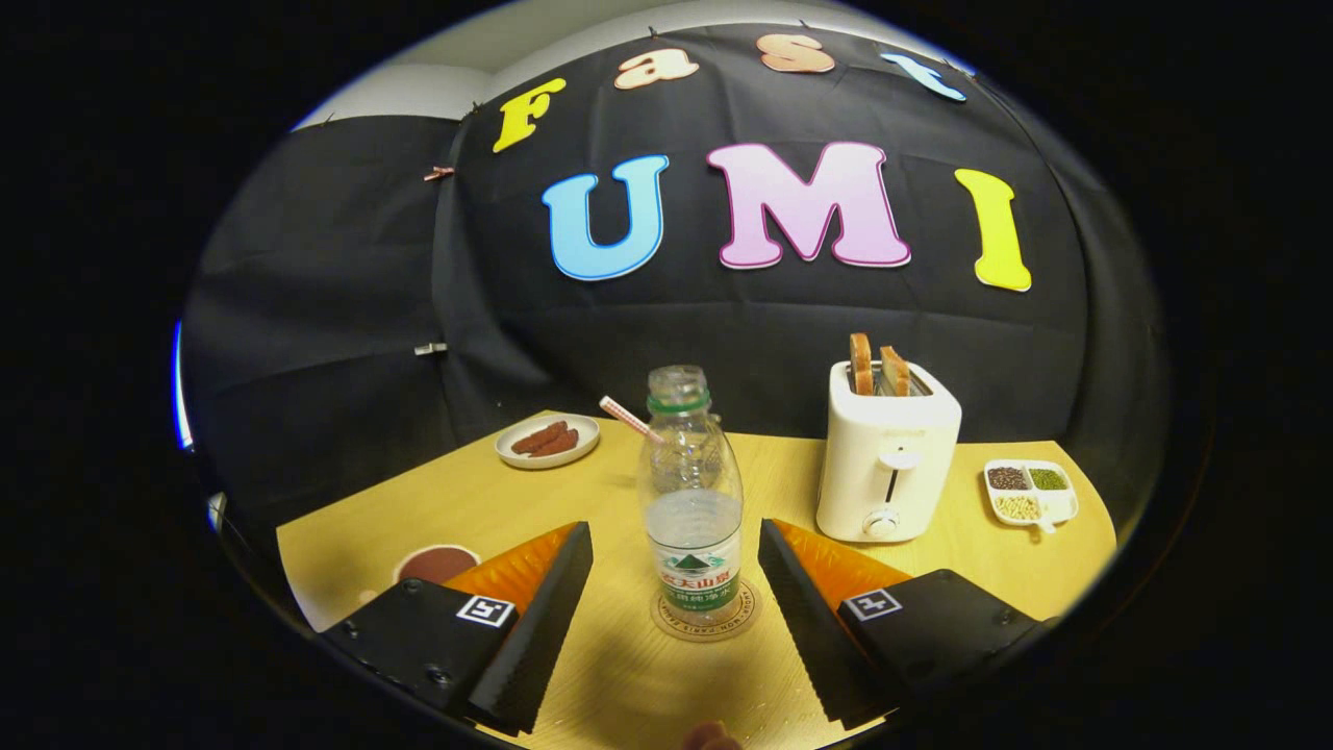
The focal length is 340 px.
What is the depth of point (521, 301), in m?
0.804
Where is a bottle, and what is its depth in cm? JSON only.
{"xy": [692, 496], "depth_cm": 15.3}
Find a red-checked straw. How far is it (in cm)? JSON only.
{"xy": [608, 404], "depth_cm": 35.9}
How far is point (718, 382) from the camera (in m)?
0.644
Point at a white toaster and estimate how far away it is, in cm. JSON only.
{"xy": [890, 430], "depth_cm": 22.1}
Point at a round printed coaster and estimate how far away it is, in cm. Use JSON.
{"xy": [701, 633], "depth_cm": 18.5}
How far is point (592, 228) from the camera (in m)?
0.656
